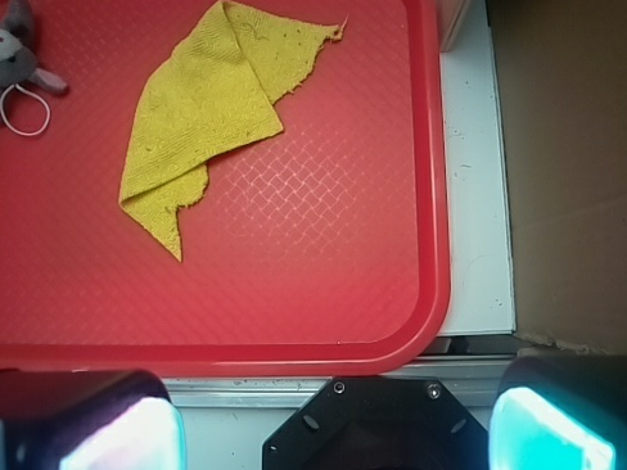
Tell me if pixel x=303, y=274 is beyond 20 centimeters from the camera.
yes
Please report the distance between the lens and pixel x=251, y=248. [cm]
28
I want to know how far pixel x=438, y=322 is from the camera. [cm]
26
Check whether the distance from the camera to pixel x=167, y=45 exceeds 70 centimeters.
no
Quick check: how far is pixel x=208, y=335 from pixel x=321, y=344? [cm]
7
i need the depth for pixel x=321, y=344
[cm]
27
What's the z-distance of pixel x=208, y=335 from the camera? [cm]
28
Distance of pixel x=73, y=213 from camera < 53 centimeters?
yes
